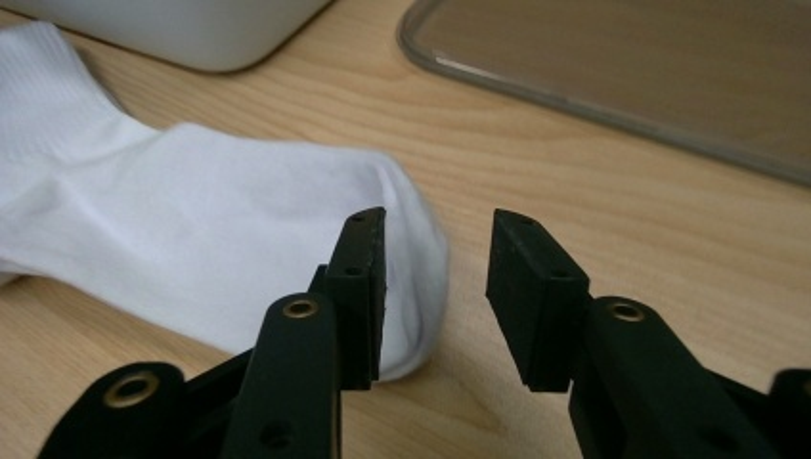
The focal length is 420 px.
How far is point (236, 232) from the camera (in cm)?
15.3
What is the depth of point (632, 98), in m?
0.19
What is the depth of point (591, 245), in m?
0.15
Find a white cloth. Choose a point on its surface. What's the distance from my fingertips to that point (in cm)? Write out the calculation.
Where the fingertips would meet: pixel (437, 253), depth: about 11.2 cm
White cloth: pixel (180, 218), depth: about 15.9 cm
Ahead = object depth - fingertip depth = 15.9 - 11.2 = 4.7 cm
Right of the fingertips: about -9.5 cm
Down from the fingertips: about -1.0 cm
Straight-line distance = sqrt(ahead^2 + right^2 + down^2) = sqrt(4.7^2 + (-9.5)^2 + (-1.0)^2) = 10.6 cm
